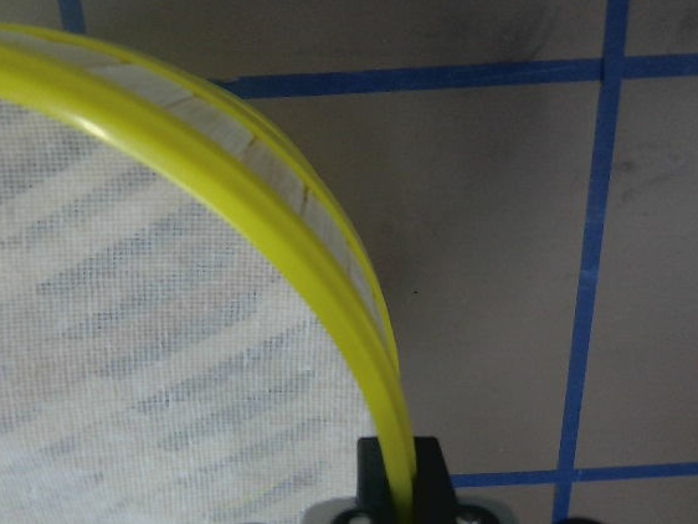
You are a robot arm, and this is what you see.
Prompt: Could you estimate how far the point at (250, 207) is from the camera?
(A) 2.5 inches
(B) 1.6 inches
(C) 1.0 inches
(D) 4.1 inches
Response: (D)

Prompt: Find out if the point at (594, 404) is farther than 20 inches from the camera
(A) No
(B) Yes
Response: (A)

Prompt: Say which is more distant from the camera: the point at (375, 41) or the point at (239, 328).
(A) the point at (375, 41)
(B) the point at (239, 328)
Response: (A)

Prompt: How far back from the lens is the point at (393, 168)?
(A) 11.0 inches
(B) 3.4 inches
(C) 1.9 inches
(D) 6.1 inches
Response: (A)

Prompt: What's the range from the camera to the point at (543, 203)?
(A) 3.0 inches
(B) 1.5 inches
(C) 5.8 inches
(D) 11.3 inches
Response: (D)

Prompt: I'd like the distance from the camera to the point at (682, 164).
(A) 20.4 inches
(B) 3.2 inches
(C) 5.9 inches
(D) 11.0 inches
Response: (D)

